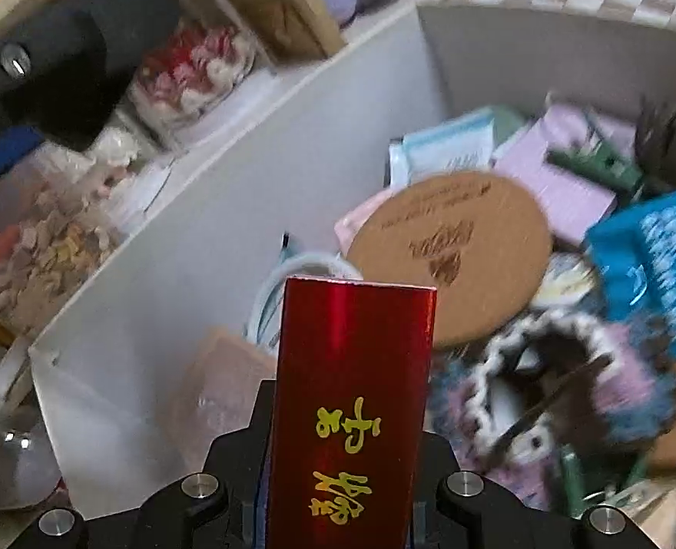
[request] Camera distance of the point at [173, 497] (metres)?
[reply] around 0.074 m
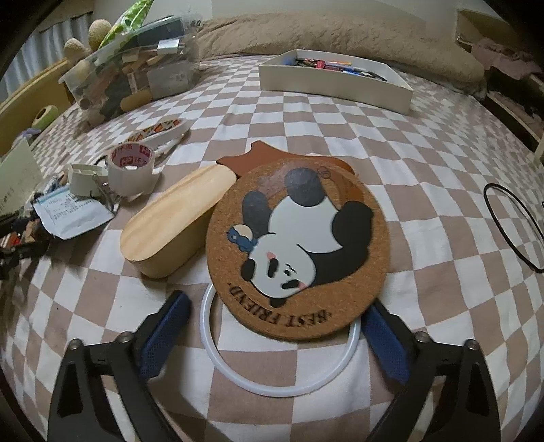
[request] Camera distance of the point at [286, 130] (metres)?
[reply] around 0.209 m
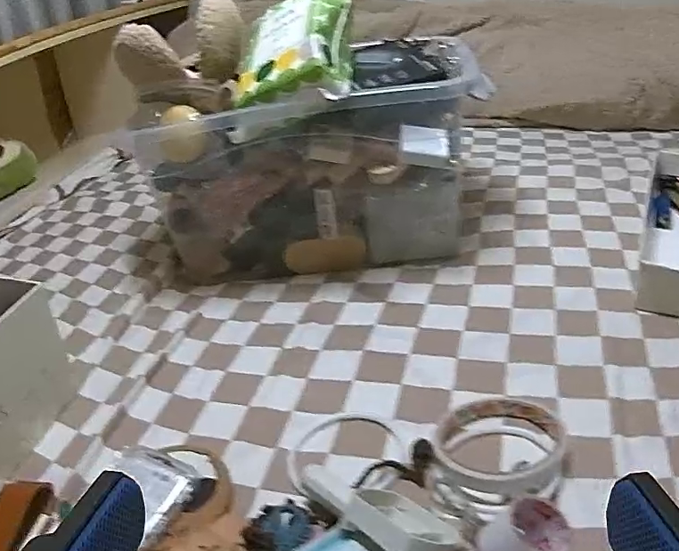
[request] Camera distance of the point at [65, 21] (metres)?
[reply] around 1.204 m
